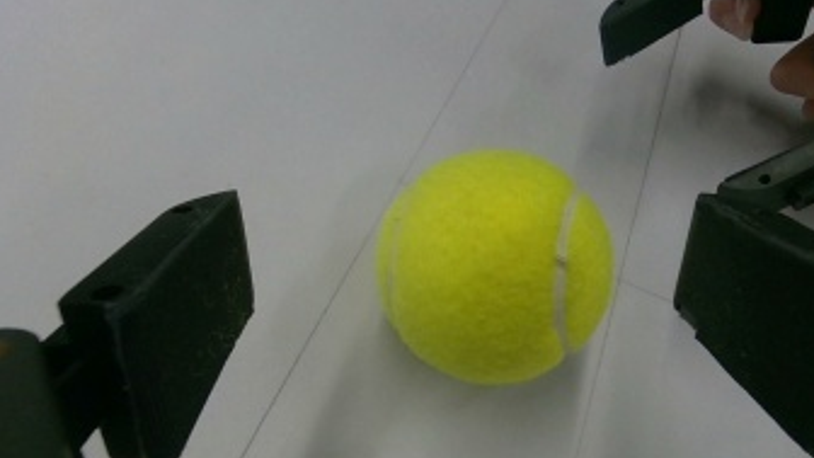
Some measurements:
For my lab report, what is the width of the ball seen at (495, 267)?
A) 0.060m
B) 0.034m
A) 0.060m
